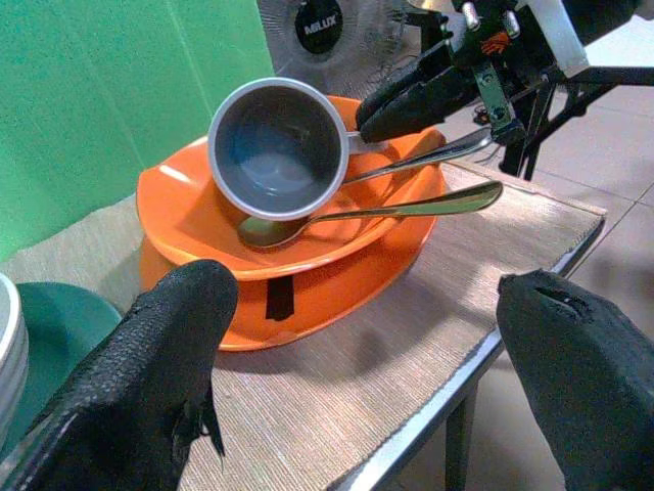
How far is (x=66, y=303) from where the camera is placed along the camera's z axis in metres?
0.25

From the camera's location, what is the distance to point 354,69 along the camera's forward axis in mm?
782

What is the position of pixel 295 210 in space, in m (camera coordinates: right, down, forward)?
(-0.022, -0.023, 0.250)

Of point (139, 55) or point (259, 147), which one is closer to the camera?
point (259, 147)

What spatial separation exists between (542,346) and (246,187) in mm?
217

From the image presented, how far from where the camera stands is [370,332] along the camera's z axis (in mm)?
233

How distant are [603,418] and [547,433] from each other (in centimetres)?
1.7

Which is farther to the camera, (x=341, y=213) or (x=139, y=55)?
(x=139, y=55)

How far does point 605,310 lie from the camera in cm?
7.4

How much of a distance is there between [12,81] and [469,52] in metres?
0.32

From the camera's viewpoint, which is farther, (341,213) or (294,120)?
(294,120)

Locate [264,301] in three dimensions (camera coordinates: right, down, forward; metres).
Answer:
(-0.040, 0.031, 0.245)

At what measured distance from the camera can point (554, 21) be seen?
6.58 inches

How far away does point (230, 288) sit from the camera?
9.8 cm

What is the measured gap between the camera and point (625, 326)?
0.229 ft

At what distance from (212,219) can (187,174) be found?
0.04 meters

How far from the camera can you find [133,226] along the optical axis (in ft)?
1.13

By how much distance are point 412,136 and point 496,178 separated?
0.291ft

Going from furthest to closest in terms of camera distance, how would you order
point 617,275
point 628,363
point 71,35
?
point 617,275 > point 71,35 > point 628,363

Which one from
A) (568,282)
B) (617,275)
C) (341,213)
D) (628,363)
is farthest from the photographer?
(617,275)

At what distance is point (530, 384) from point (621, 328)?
22 mm

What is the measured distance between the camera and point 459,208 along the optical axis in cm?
18.0

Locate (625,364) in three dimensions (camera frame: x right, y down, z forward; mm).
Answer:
(44, 17, 62)
